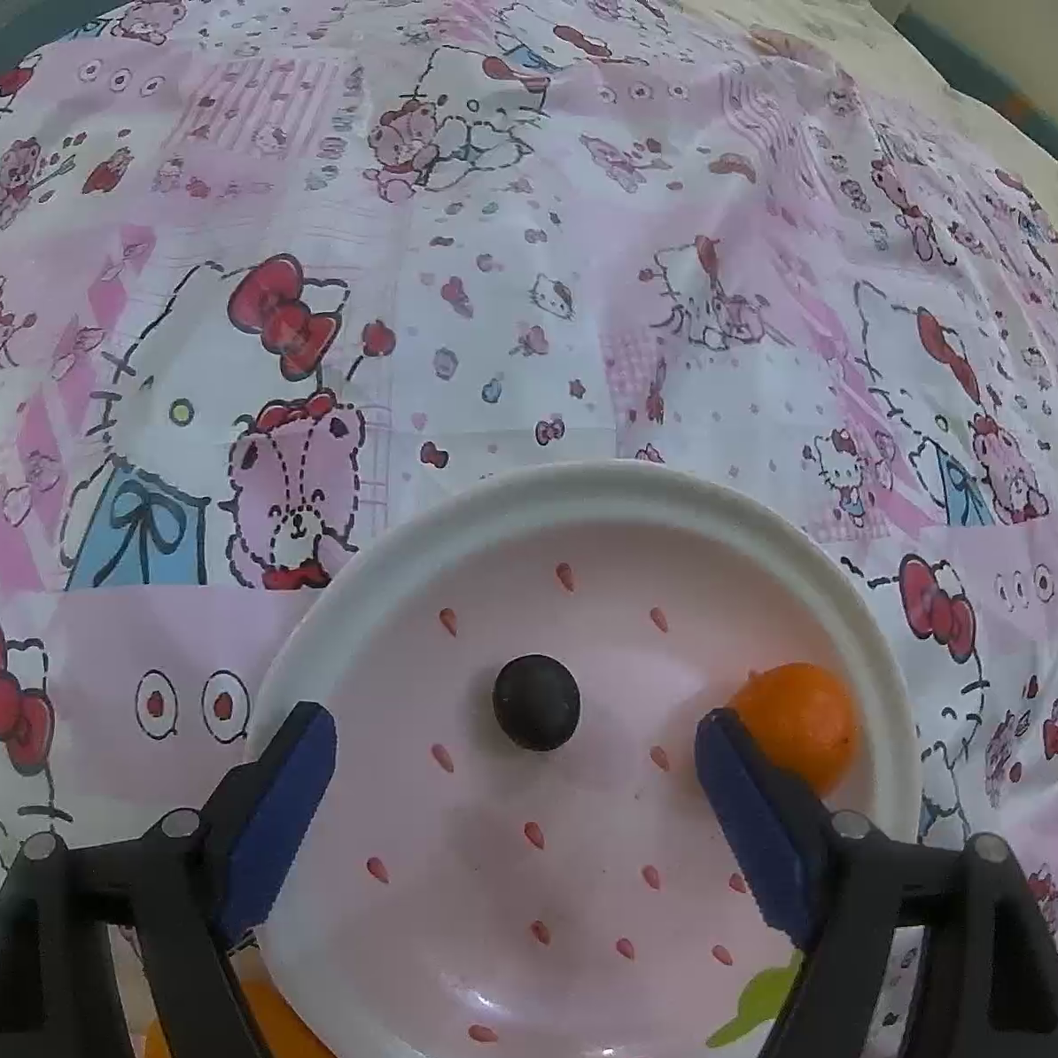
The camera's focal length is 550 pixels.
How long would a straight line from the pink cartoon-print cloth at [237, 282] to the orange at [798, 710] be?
0.230m
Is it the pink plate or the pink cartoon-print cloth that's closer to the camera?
the pink plate
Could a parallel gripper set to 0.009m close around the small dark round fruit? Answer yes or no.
no
